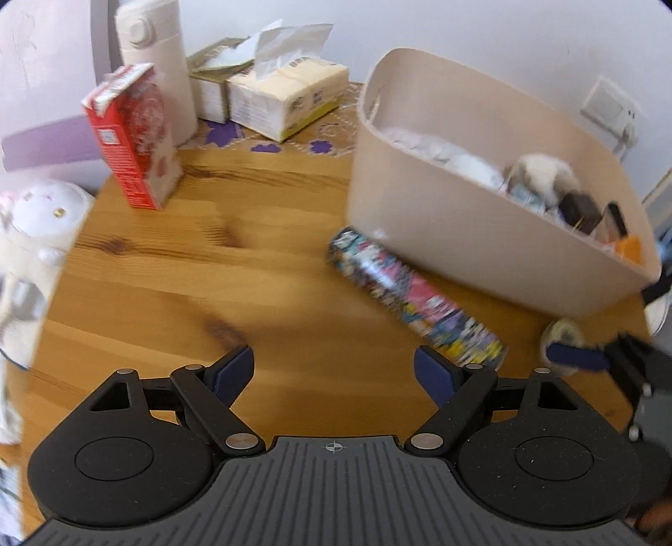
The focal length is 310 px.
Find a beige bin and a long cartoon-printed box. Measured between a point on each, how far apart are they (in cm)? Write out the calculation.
Beige bin: pixel (460, 230), depth ~ 20.3 cm
Long cartoon-printed box: pixel (463, 340), depth ~ 22.2 cm
Difference in the image plane ~ 8.0 cm
Depth difference = 22.2 - 20.3 = 1.9 cm
Straight-line distance = sqrt(difference in the image plane**2 + depth difference**2) = sqrt(8.0**2 + 1.9**2) = 8.2 cm
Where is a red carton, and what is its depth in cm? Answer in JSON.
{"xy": [124, 111], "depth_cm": 16.2}
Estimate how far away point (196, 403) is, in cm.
7.4
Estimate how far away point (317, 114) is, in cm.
33.2
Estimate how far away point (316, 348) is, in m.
0.23
